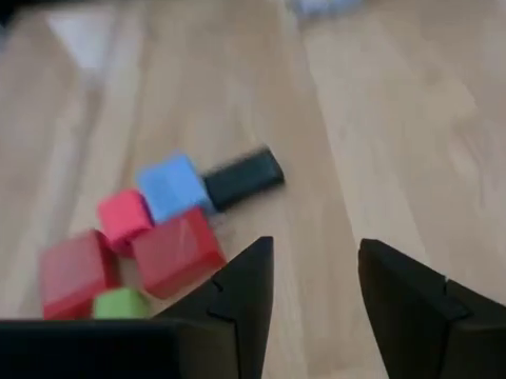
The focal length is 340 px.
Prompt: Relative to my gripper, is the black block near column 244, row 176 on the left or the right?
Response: left

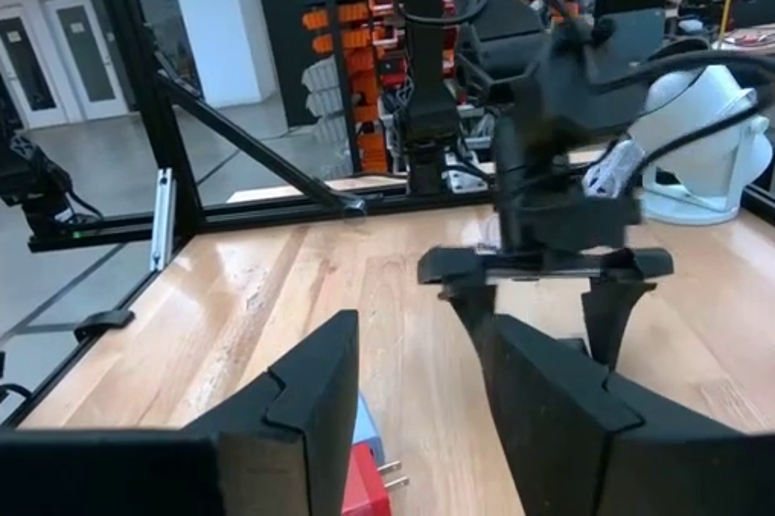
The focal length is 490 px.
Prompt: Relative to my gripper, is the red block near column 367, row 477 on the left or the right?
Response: left

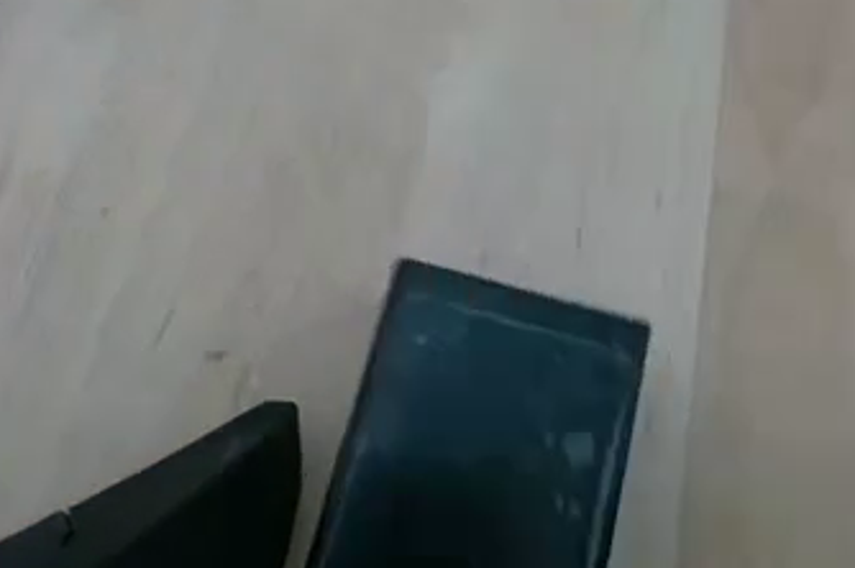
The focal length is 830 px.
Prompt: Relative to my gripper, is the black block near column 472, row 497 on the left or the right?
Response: left

